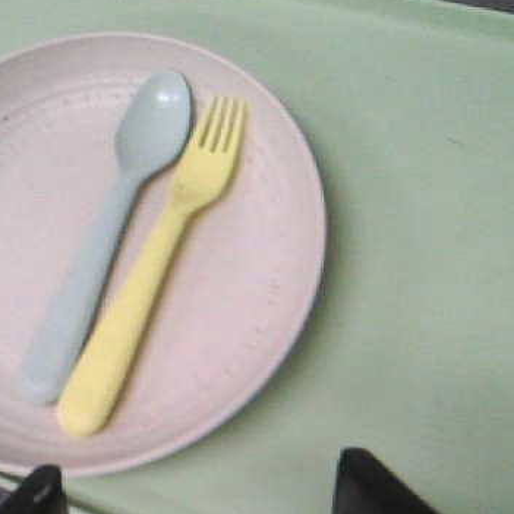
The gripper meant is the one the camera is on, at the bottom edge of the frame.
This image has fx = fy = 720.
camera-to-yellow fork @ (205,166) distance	33 centimetres
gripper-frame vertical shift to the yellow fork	up 2 centimetres
